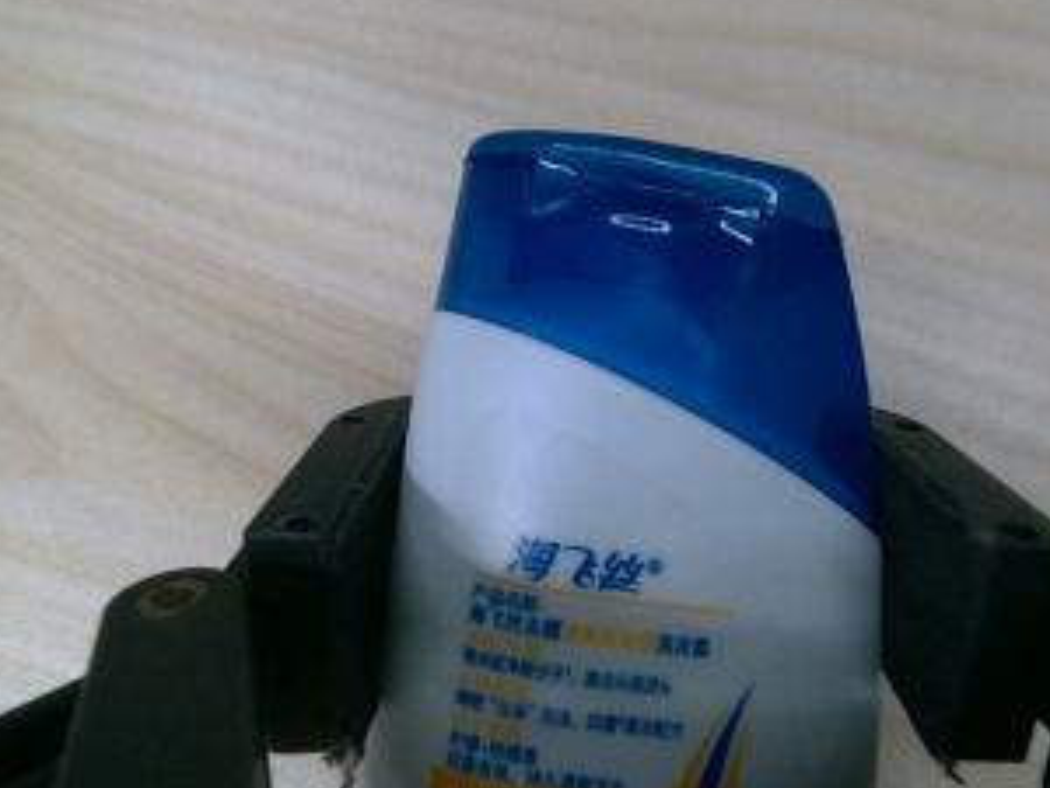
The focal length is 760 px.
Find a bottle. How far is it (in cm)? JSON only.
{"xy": [635, 625], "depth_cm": 7.0}
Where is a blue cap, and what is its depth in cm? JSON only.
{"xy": [642, 250], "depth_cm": 7.7}
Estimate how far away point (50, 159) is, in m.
0.137
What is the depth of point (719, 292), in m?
0.076
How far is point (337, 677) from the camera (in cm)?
7.1
